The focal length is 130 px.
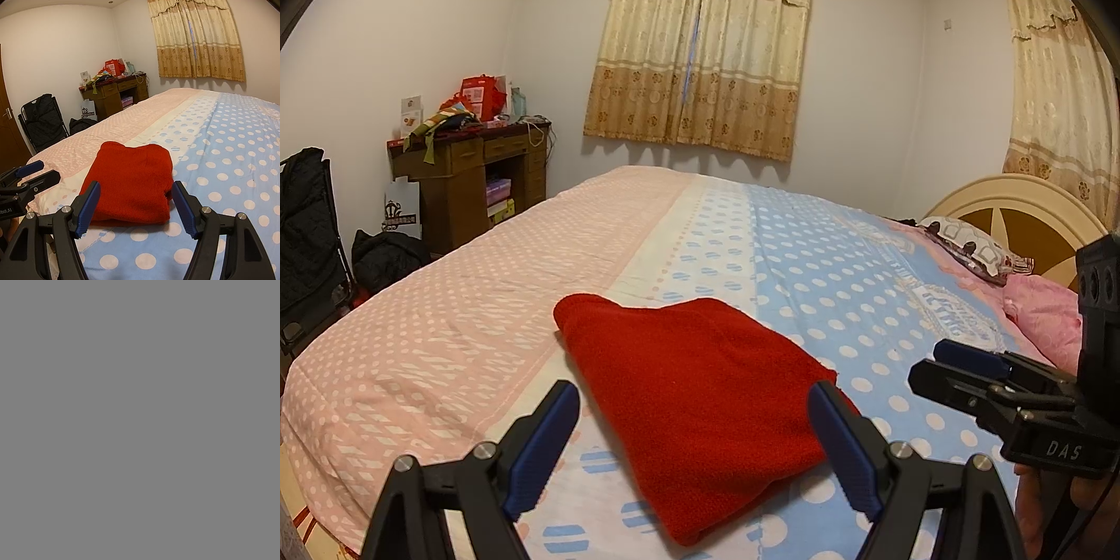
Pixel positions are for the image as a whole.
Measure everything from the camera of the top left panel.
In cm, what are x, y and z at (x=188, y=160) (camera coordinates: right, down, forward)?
(13.9, 5.5, 35.5)

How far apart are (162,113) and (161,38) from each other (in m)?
1.950

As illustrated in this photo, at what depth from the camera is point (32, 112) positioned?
4.223 feet

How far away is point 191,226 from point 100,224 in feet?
0.673

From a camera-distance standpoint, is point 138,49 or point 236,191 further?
point 138,49

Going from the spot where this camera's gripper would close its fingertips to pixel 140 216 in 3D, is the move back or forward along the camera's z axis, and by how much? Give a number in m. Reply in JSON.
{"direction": "forward", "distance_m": 0.057}

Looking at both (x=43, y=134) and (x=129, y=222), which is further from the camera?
(x=43, y=134)

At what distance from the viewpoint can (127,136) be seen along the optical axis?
53.6 centimetres

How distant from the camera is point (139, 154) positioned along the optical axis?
0.348m

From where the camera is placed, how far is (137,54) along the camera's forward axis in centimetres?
223.4

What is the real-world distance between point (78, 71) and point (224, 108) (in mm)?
2094

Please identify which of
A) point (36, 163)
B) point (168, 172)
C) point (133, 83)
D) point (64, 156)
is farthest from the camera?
point (133, 83)

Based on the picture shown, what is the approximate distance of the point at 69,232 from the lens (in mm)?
55

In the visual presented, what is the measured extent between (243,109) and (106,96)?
1634 mm

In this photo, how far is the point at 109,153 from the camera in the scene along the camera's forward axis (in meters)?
0.356

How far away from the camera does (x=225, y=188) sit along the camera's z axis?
0.240 meters

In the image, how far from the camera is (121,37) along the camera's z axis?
2196 millimetres

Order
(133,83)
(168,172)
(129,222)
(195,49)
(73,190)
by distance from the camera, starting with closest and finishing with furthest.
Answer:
(129,222) < (168,172) < (73,190) < (195,49) < (133,83)

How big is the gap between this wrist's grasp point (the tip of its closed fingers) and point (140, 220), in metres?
0.099

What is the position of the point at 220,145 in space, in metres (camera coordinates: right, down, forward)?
(0.271, 0.014, 0.384)

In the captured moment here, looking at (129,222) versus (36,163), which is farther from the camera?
(129,222)

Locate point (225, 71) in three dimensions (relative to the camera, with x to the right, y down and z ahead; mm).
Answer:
(1287, -1048, 1472)

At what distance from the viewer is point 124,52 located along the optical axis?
2.350 m

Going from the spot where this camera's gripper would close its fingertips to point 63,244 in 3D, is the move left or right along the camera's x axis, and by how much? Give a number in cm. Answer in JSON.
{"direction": "left", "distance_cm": 3.5}

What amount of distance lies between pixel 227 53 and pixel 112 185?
220.3 centimetres

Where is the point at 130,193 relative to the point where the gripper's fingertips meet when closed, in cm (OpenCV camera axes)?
(-1.2, 5.0, 9.4)

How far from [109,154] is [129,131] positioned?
234 mm
